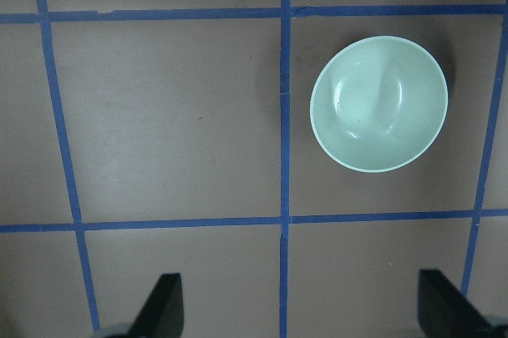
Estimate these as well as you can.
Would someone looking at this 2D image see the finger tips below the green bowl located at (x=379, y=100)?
yes
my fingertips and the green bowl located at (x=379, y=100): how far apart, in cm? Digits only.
30.6
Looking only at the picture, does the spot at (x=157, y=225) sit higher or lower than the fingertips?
higher
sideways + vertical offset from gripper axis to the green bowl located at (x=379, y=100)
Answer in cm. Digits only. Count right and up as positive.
(10.9, 7.1)
